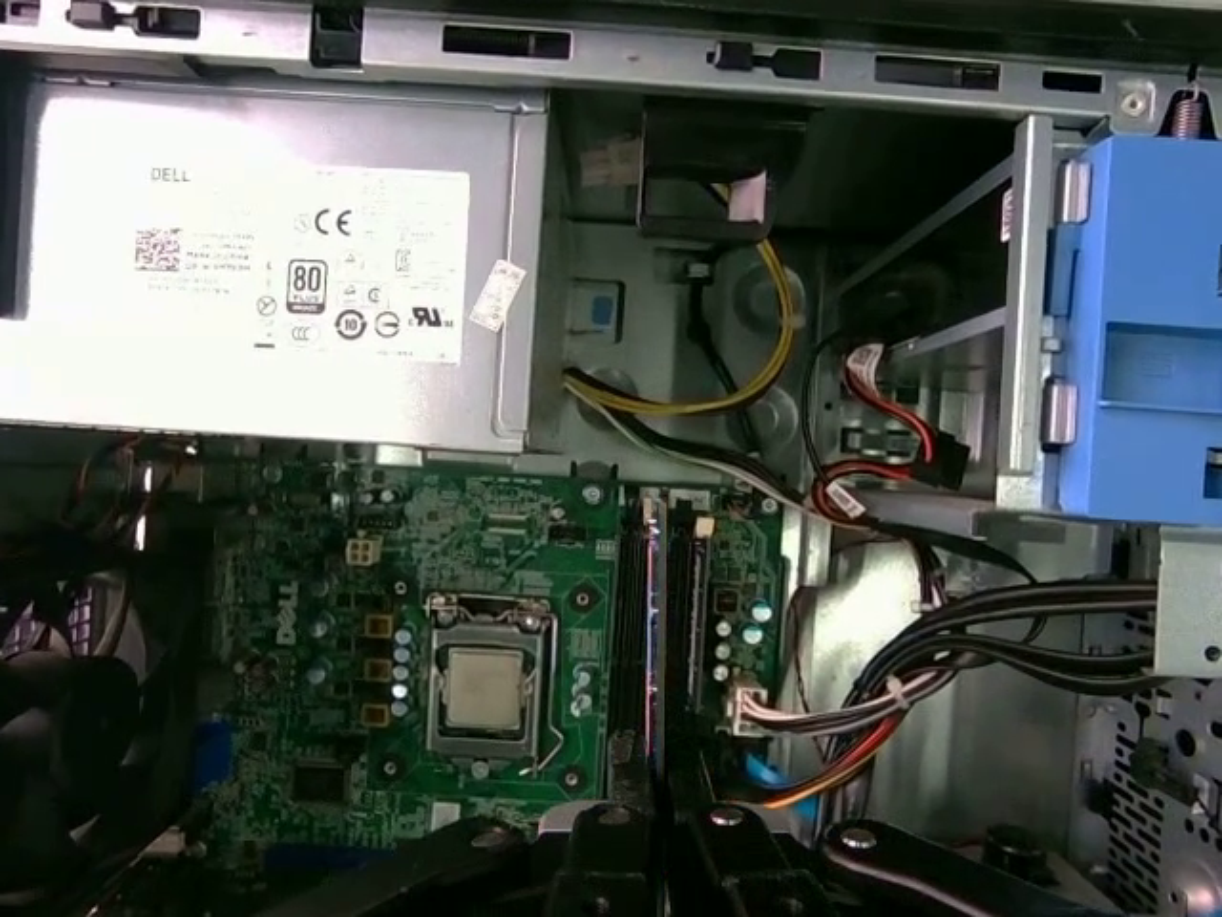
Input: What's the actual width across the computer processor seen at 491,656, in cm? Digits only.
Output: 4.7
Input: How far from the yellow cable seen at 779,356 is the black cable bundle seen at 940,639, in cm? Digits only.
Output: 11.1
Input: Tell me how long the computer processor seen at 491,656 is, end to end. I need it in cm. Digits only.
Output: 6.6
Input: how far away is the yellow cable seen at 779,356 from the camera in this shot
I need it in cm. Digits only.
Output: 26.9
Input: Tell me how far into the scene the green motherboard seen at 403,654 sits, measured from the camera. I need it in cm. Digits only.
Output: 30.3
